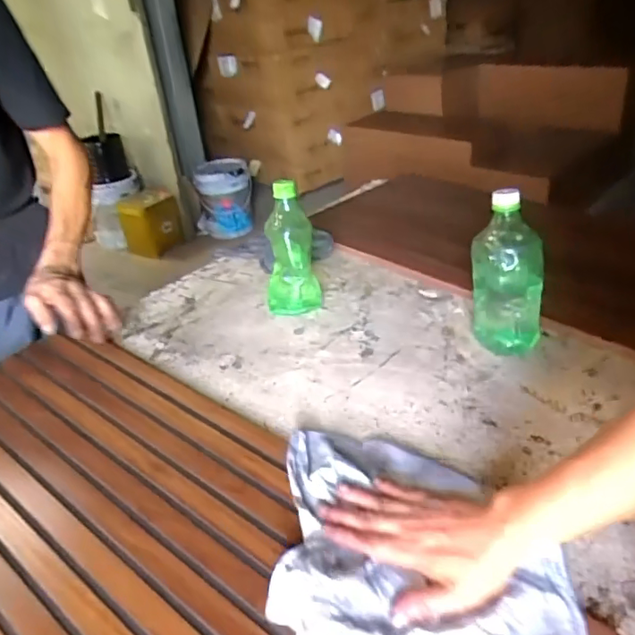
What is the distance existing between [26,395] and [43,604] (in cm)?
30.7

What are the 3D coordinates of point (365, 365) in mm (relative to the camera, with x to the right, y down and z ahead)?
(62, 62, 713)

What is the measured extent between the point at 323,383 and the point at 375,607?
0.309 m

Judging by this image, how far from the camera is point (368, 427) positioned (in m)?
0.625

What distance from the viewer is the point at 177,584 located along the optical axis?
459 millimetres

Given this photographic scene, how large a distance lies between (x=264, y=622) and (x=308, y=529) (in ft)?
0.278

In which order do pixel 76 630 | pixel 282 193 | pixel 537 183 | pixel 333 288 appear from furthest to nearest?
pixel 537 183 → pixel 333 288 → pixel 282 193 → pixel 76 630

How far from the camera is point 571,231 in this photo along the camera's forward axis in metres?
1.315

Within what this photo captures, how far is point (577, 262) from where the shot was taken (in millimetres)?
899

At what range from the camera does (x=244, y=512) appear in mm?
521

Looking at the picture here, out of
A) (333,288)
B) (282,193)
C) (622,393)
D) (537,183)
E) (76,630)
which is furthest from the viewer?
(537,183)

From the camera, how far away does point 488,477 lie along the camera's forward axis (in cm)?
54.7

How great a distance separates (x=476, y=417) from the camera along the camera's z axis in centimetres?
62.2

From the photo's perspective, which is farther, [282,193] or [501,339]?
[282,193]

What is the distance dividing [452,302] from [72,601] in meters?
0.609

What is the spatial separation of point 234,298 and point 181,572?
1.616 ft

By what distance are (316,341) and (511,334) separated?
10.18 inches

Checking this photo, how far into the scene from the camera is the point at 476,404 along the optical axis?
638 mm

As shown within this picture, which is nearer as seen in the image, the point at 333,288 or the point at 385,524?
the point at 385,524

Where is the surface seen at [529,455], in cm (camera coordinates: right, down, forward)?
(22.0, 14.3, 57.2)

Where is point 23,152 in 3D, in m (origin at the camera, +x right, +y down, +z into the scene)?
(-0.495, -0.278, 0.930)

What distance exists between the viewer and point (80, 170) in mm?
930

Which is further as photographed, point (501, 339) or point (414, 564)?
point (501, 339)
